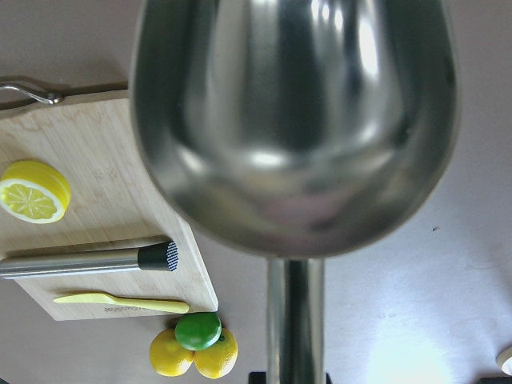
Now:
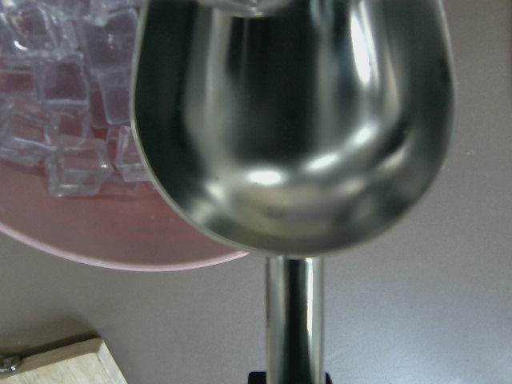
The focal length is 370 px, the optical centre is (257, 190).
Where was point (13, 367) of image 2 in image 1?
[55, 100]
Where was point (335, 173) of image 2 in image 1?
moved
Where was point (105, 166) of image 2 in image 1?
out of view
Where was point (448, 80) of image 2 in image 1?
moved
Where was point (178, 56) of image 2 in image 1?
moved
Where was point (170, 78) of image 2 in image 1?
moved
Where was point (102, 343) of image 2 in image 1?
hidden
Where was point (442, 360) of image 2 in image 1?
[447, 186]
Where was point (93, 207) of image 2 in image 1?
out of view
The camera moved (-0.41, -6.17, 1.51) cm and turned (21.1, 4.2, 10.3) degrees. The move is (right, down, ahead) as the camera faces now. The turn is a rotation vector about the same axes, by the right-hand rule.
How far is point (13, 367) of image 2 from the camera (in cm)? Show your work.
In image 1: (55, 100)
Lens distortion: small
Corrected for the turn = (55, 100) rotated by (-21.1, -4.2, -10.3) degrees = (18, 278)
Disparity in y = 278 − 367 = -89 px
Pixels from centre = 278 − 190 = 88 px
Depth = (focal length × move down − pixels from centre × move ahead) / disparity = (370 × (-6.17) − 88 × 1.51) / (-89) = (-2282.9 − 132.88) / (-89) = -2415.78 / (-89) = 27.1 cm
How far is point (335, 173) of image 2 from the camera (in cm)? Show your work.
In image 1: it moved, so can't triangulate
Depth ≈ 13.1 cm
